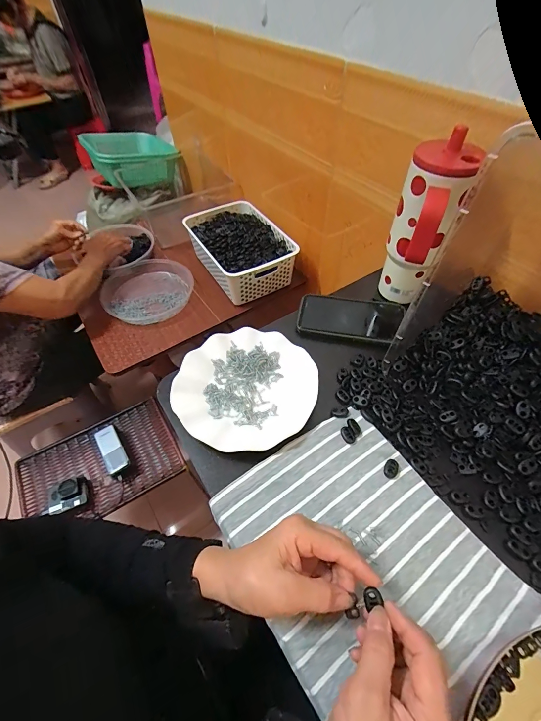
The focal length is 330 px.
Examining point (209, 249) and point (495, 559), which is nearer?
point (495, 559)

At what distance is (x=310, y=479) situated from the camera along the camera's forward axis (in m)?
0.370

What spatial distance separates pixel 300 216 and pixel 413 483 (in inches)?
27.12

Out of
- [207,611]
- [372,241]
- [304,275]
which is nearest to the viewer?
[207,611]

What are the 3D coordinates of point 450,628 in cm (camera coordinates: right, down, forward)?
(15.9, 23.7, 28.8)

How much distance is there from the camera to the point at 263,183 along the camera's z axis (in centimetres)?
113.7

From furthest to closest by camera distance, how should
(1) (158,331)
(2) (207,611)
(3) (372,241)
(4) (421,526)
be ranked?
(1) (158,331) → (3) (372,241) → (4) (421,526) → (2) (207,611)

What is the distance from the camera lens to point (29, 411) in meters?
0.920

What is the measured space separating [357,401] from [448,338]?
148 mm

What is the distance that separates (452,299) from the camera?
440 mm

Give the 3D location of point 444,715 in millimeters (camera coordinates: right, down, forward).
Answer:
(111, 227, 208)

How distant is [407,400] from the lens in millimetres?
421

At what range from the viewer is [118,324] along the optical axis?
2.679 ft

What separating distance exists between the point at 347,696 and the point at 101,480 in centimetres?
75.8

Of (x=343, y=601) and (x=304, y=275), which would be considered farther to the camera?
(x=304, y=275)

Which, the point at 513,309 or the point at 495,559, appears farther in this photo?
the point at 513,309

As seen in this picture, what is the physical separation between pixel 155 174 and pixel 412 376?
1.300 metres

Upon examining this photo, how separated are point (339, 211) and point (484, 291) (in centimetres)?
40.6

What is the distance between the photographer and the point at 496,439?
0.378 meters

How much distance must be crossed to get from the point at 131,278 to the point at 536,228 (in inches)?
35.49

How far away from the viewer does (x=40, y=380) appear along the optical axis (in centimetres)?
87.9

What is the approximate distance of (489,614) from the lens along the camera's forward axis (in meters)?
0.294

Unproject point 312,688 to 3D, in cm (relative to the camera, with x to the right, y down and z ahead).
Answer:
(3.5, 27.2, 27.0)
